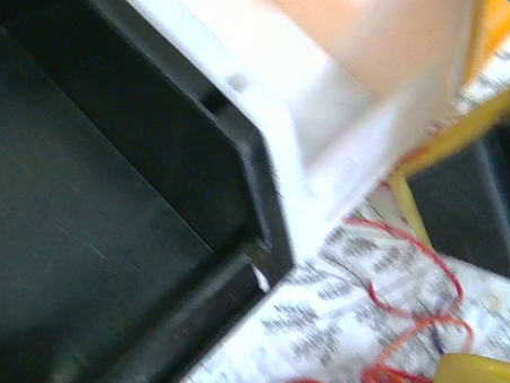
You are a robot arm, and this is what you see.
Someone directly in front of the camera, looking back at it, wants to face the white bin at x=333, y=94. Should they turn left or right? left
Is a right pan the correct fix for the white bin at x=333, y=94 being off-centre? yes
